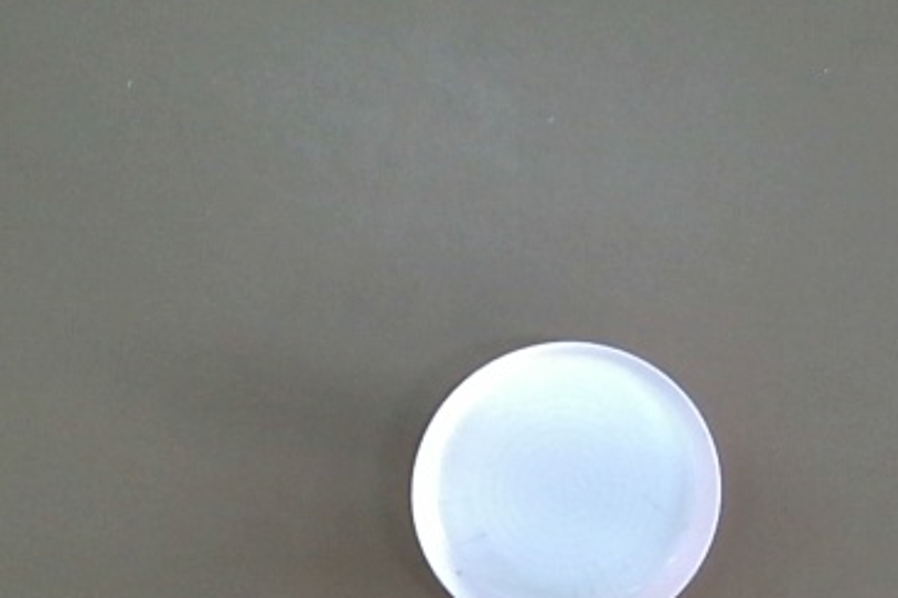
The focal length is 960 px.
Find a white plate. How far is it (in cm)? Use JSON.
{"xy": [567, 493], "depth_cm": 58.5}
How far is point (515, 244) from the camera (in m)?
0.56
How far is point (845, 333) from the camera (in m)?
0.57
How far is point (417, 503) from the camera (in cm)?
57.4
